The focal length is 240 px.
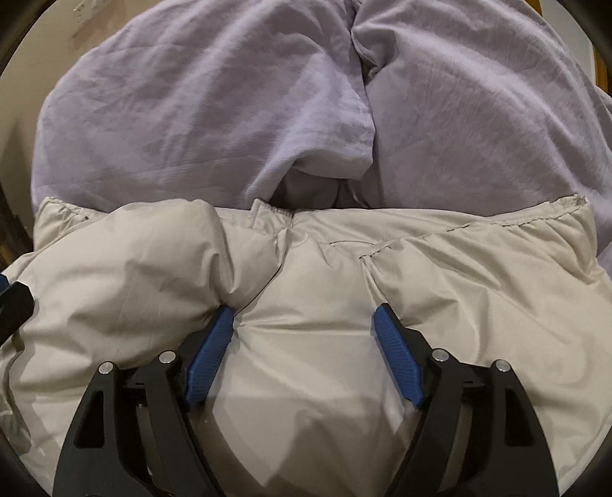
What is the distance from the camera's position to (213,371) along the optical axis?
7.7 cm

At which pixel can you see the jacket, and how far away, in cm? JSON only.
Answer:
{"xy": [306, 344], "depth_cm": 9.3}

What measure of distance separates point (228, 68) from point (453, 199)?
192mm

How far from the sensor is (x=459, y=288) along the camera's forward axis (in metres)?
0.095

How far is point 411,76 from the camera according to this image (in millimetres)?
112

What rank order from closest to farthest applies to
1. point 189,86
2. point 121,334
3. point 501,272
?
point 121,334 < point 501,272 < point 189,86

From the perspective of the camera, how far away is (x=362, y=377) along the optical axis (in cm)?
8.1

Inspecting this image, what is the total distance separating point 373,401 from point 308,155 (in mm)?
146

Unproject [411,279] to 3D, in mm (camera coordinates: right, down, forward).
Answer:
(52, 15, 105)

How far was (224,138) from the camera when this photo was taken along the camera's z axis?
6.12 inches

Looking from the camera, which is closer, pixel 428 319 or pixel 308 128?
pixel 428 319

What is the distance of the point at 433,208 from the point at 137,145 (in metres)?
0.249

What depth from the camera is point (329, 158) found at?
0.499 ft

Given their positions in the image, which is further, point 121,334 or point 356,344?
point 356,344

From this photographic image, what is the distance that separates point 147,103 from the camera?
138mm

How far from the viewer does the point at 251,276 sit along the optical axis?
0.108 m

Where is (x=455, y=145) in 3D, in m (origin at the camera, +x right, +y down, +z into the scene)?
(0.100, -0.069, 0.121)

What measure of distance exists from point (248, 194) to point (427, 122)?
0.142 m
